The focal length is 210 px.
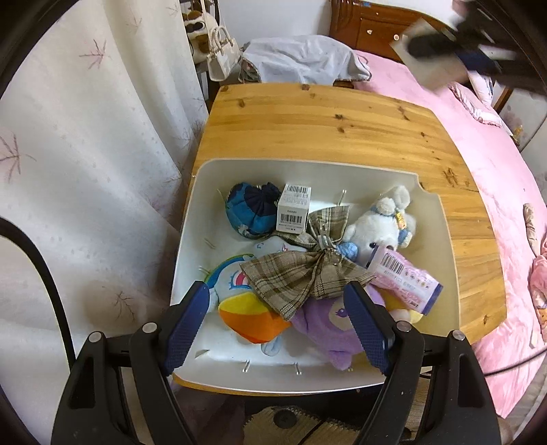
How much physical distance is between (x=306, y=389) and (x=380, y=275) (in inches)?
5.38

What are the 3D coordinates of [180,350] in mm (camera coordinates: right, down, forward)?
(-42, 57, 75)

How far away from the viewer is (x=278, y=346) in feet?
0.64

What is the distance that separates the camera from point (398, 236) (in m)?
0.25

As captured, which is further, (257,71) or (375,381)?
(257,71)

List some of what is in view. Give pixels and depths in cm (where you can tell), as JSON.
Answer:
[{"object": "white barcode box", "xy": [294, 205], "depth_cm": 23.6}, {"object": "white plush bunny", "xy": [379, 223], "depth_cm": 23.4}, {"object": "rainbow plush", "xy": [246, 308], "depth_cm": 18.5}, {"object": "purple plush", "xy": [328, 329], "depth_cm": 17.7}, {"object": "blue pouch", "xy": [249, 208], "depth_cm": 26.6}, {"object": "white curtain", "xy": [85, 170]}]

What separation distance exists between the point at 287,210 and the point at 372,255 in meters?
0.11

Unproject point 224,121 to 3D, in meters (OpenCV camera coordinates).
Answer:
(-0.108, -0.234, 0.417)

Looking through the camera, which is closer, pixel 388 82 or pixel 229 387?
pixel 229 387

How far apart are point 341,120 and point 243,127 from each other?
0.22 meters

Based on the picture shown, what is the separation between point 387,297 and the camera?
190mm

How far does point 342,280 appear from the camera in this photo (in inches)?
7.14

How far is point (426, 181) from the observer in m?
0.34

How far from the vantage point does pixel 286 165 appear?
25.9 cm

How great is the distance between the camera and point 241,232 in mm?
281

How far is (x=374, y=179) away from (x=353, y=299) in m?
0.22

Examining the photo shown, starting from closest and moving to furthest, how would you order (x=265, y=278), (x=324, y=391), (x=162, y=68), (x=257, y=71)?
(x=324, y=391)
(x=265, y=278)
(x=162, y=68)
(x=257, y=71)

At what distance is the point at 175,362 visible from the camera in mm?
67
